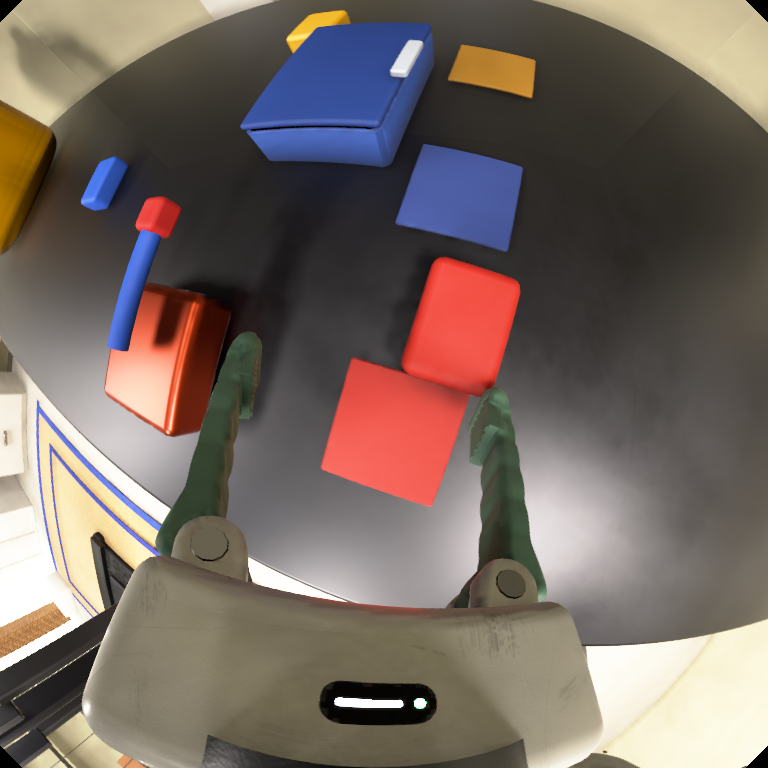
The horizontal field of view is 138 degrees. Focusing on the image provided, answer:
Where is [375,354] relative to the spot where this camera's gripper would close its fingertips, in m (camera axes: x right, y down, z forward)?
(0.001, -0.022, 0.057)

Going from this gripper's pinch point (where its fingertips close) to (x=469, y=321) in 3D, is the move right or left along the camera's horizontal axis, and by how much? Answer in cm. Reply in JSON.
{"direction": "right", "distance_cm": 5.8}

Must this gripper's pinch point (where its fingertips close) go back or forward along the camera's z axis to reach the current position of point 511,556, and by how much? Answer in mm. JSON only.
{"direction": "back", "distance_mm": 97}

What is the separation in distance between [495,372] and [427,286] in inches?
2.65

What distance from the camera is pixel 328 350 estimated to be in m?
0.239

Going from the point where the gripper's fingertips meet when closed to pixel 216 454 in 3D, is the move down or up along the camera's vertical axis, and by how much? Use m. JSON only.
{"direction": "down", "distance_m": 0.022}

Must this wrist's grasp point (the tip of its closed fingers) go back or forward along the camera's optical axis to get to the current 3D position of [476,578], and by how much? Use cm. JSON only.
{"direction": "back", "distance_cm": 10.4}

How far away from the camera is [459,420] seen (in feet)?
0.717

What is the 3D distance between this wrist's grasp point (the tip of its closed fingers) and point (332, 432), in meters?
0.074

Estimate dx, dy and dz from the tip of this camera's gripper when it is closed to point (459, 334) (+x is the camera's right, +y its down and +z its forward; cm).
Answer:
(5.2, -3.0, 0.8)

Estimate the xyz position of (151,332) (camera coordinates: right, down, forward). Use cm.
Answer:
(-19.3, -4.3, 21.3)

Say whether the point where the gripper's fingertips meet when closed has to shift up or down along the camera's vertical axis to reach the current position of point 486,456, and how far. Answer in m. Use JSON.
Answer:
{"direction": "down", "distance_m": 0.035}

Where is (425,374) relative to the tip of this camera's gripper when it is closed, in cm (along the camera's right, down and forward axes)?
(3.2, -0.6, 1.3)

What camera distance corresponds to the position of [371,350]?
0.234m

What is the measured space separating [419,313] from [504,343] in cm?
5.5

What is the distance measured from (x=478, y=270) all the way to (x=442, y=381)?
0.073 metres

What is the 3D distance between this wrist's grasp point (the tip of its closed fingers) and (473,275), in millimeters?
92

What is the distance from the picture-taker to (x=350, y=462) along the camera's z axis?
0.231 meters

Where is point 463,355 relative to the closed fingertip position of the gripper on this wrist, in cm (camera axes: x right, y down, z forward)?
(5.4, -1.7, 0.7)

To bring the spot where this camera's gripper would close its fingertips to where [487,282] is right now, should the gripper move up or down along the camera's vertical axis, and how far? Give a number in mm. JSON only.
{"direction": "up", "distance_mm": 62}
